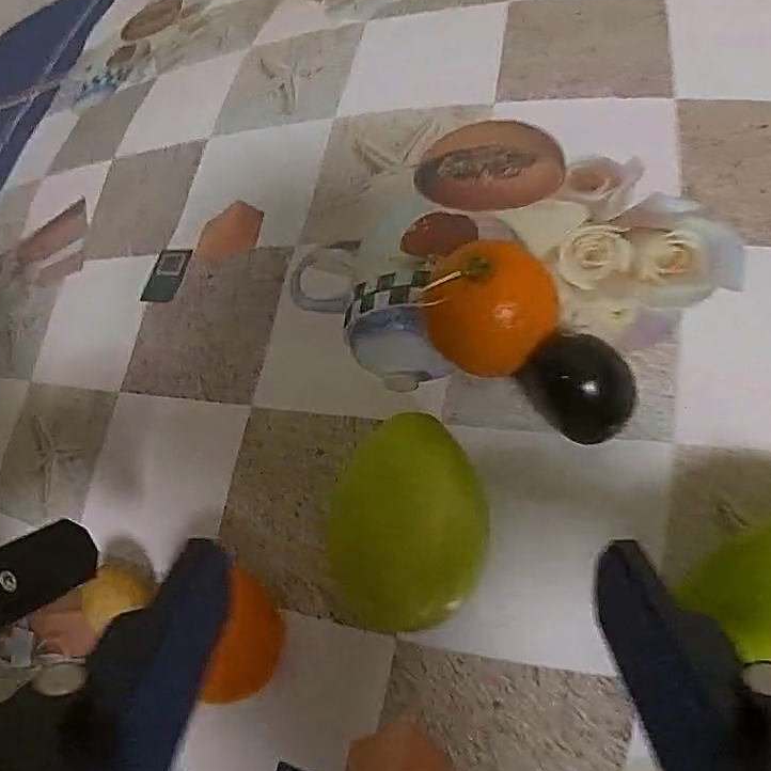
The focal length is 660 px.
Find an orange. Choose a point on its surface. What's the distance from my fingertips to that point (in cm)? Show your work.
Where the fingertips would meet: at (412, 561), depth ≈ 12.9 cm
Orange: at (490, 304), depth ≈ 16.2 cm
Forward = object depth - fingertip depth = 16.2 - 12.9 = 3.3 cm
Right of the fingertips ≈ 2.0 cm
Down from the fingertips ≈ -5.6 cm
Total distance = √(forward² + right² + down²) = √(3.3² + 2.0² + (-5.6)²) = 6.8 cm
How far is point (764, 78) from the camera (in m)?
0.189
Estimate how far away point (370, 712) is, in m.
0.162
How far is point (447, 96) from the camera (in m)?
0.235
